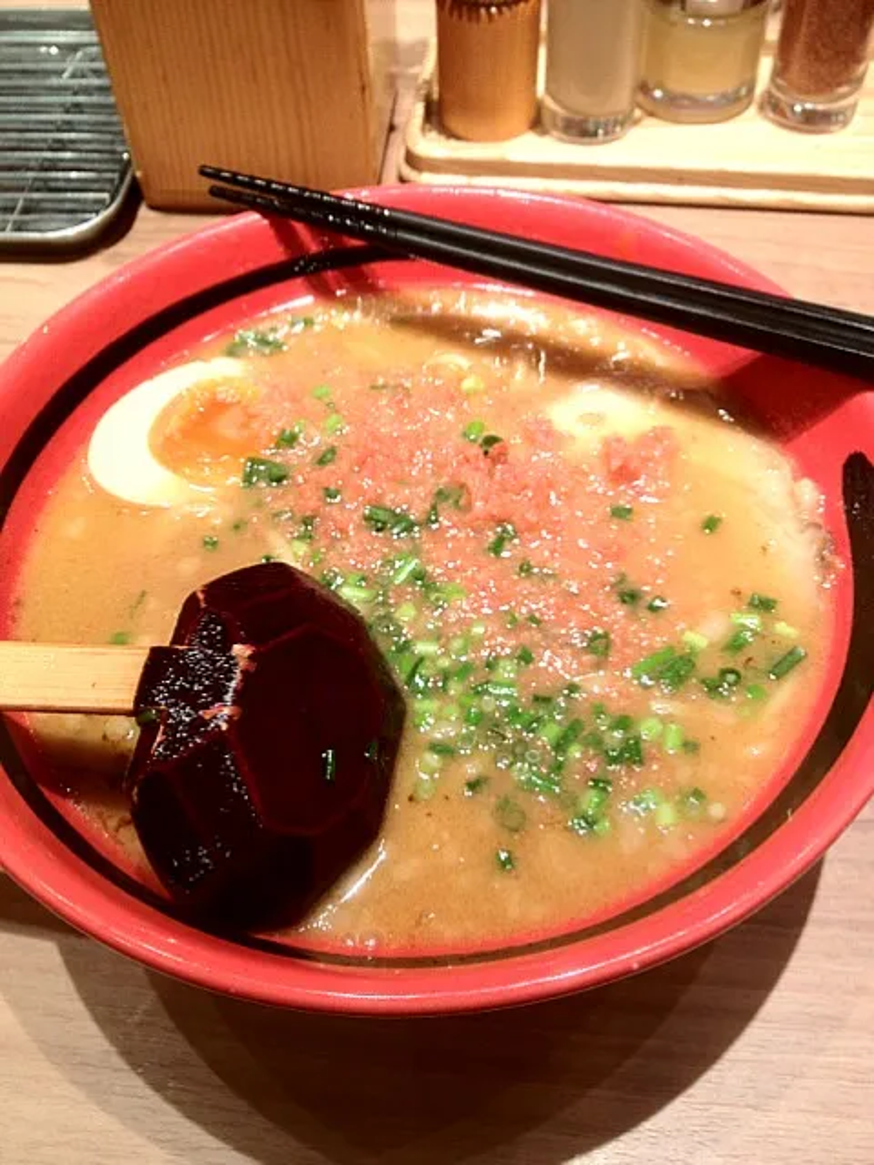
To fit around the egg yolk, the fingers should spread 2.8 centimetres.
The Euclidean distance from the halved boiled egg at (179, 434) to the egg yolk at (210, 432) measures 0.7 centimetres.
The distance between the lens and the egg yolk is 37.7 centimetres.
